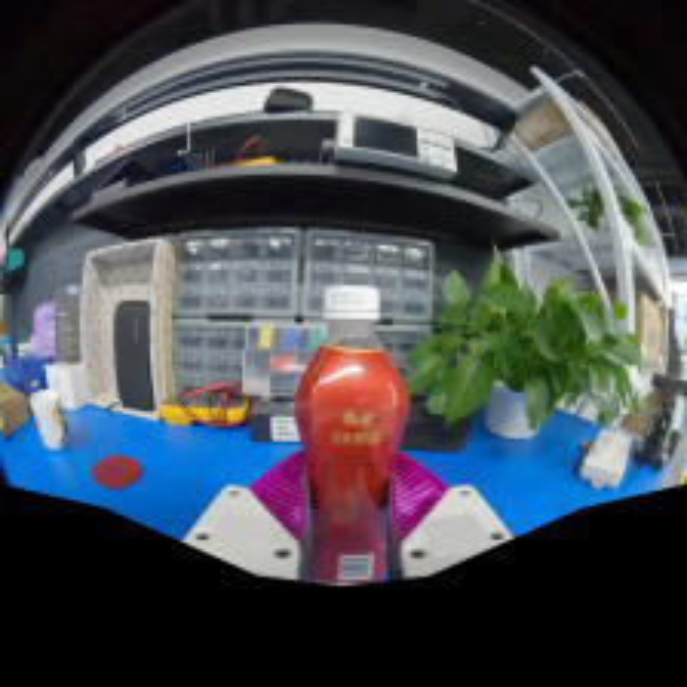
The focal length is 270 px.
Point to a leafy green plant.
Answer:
(522, 345)

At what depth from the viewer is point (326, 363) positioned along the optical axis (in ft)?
0.332

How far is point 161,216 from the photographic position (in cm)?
49.0

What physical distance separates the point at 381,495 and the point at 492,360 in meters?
0.300

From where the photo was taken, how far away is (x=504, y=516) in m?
0.224

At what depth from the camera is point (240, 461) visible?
36.0cm

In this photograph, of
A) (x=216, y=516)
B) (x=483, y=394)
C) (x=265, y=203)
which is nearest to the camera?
(x=216, y=516)

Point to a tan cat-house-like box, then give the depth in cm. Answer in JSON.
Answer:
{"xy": [130, 323], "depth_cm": 41.9}

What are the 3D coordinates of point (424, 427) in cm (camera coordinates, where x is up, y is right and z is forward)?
(-14.0, 13.0, 40.8)

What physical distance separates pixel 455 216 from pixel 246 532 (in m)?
0.596

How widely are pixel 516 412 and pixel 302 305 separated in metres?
0.490

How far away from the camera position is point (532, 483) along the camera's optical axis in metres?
0.278

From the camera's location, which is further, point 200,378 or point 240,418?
point 200,378

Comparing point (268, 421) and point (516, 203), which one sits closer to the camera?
point (268, 421)

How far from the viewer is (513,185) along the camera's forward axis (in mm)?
562

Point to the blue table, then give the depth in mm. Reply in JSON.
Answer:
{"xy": [185, 461], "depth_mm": 326}

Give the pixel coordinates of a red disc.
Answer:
(118, 473)

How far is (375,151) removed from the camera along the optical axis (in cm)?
34.2

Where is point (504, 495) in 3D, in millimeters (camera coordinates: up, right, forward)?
(-207, 215, 267)

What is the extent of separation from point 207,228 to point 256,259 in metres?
0.220

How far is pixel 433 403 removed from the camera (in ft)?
1.202

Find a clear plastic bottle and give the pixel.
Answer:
(351,430)
